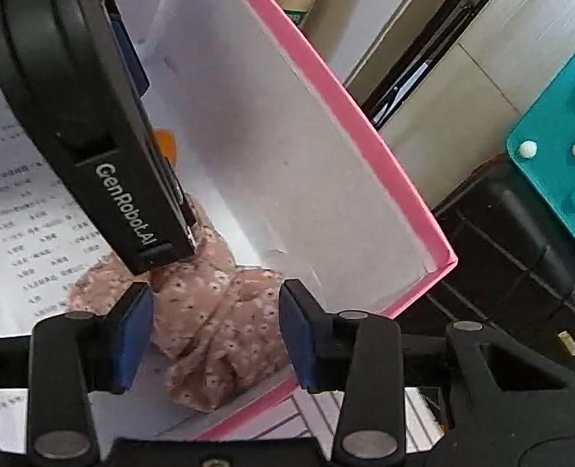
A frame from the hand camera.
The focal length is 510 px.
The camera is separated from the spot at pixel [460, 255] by 75.6 centimetres.
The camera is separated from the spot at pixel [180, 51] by 26.3 centimetres.
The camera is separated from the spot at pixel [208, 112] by 26.3 centimetres.
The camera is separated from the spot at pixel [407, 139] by 101.9 centimetres.
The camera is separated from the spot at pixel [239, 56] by 23.2 centimetres.
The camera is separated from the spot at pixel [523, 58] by 77.9 centimetres.
